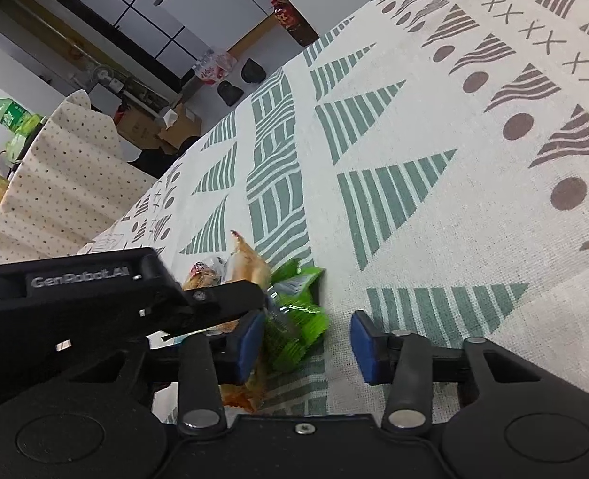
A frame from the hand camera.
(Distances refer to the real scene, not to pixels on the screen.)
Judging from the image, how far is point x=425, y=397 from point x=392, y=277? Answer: About 10.0 centimeters
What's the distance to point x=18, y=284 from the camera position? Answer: About 8.3 centimeters
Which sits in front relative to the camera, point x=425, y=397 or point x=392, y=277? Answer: Point x=425, y=397
